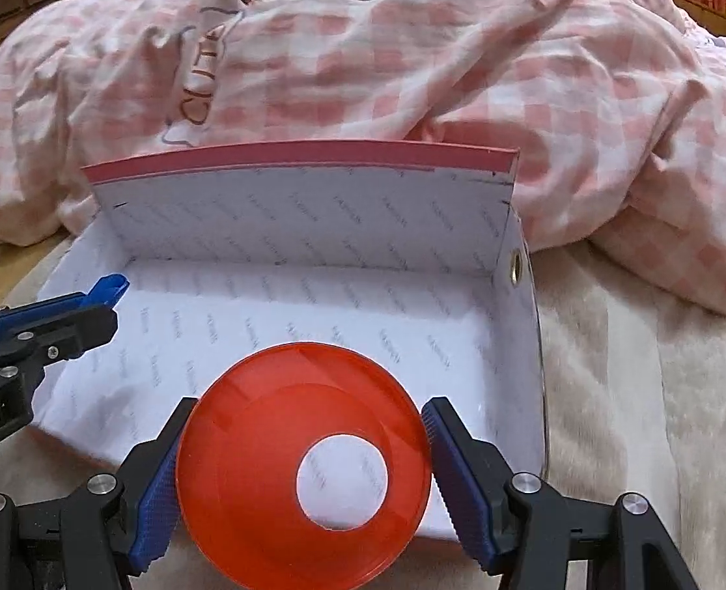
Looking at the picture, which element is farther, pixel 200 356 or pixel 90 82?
pixel 90 82

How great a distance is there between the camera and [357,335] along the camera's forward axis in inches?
8.81

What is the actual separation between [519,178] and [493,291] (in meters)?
0.070

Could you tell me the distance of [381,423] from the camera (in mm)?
100

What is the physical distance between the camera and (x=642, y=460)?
0.531 ft

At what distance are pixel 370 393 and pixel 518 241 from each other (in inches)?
5.11

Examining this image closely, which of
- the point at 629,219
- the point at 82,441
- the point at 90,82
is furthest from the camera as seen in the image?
the point at 90,82

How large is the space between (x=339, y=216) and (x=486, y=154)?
0.092m

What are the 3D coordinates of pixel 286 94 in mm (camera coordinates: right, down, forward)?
(-47, -133, 238)

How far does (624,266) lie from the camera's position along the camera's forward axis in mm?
249

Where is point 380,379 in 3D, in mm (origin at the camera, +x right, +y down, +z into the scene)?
(5, 22, 105)

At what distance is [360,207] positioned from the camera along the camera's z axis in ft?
0.733

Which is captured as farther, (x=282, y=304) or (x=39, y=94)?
(x=39, y=94)

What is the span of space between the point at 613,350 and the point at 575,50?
0.180 metres

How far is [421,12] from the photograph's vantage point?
21.0 centimetres

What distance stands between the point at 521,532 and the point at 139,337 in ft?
0.801

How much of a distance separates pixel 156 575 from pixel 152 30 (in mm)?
379

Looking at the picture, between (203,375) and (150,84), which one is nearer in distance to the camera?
(203,375)

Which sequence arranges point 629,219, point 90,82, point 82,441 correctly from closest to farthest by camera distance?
1. point 82,441
2. point 629,219
3. point 90,82

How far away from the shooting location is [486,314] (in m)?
0.228

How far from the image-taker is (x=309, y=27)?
22.7 centimetres

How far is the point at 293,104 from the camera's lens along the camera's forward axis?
0.240 metres

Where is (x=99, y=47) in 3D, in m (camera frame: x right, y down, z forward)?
(-0.224, -0.224, 0.246)
